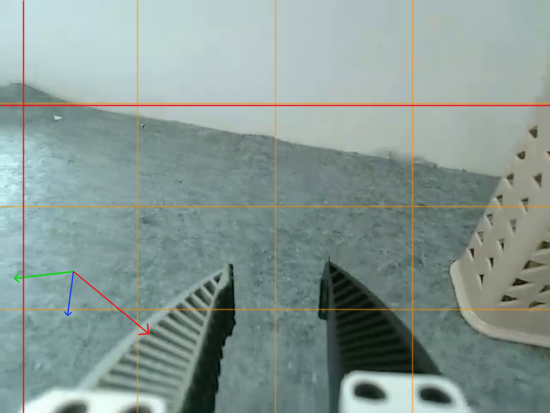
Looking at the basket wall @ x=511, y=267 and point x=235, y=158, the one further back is point x=235, y=158.
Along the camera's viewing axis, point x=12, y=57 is 47.8 cm out.
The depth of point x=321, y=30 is 39.6 cm.
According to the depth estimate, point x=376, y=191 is 38.9 cm from the camera.
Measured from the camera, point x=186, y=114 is 47.6 cm away.
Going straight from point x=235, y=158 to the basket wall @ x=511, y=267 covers 27.0 cm.
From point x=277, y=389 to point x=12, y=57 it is 50.5 cm.
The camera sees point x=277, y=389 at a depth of 21.9 cm.
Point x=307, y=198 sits 36.7 cm from the camera.
